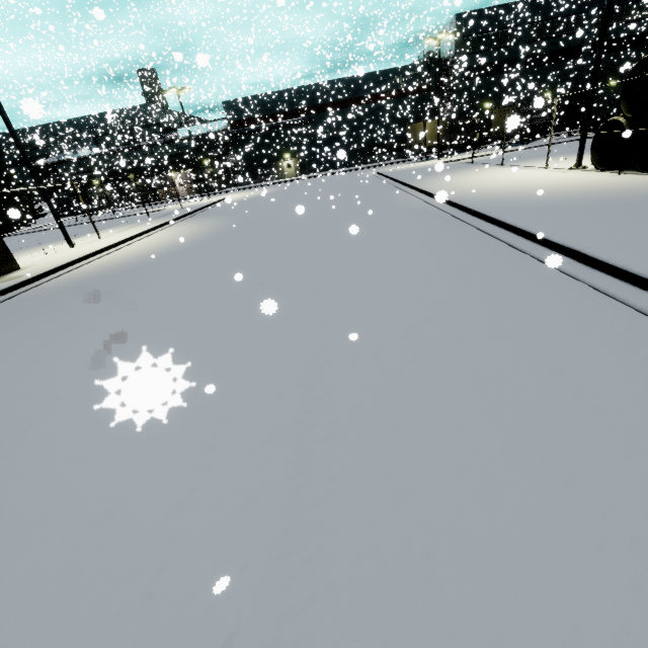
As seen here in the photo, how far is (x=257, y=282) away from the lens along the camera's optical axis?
788 centimetres

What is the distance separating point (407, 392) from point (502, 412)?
3.05 feet

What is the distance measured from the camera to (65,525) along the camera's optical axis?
2.79 metres

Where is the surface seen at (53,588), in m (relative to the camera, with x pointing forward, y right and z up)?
(2.36, -1.98, -1.93)

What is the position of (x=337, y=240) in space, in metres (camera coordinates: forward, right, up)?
(10.42, 0.44, 2.69)

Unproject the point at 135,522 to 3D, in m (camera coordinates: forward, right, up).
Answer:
(2.73, -1.59, -1.67)

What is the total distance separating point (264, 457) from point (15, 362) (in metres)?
5.85

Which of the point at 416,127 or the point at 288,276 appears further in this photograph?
the point at 416,127

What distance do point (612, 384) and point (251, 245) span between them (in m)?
10.7

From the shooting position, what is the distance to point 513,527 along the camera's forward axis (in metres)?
2.24

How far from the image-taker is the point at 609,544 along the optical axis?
6.81 feet

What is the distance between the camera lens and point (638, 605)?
179 centimetres

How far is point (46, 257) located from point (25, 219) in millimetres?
34222

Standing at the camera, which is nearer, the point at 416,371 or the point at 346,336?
the point at 416,371

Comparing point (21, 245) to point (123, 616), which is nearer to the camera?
point (123, 616)

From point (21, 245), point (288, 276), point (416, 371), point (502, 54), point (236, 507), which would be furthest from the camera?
point (502, 54)

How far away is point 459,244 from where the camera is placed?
8047 mm

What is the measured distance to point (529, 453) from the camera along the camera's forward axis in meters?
2.73

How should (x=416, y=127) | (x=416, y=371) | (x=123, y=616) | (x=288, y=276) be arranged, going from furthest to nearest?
(x=416, y=127)
(x=288, y=276)
(x=416, y=371)
(x=123, y=616)

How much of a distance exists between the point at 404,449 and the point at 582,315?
340 cm

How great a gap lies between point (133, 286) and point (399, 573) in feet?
32.3

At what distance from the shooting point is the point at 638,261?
4945 millimetres

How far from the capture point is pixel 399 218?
1198 centimetres
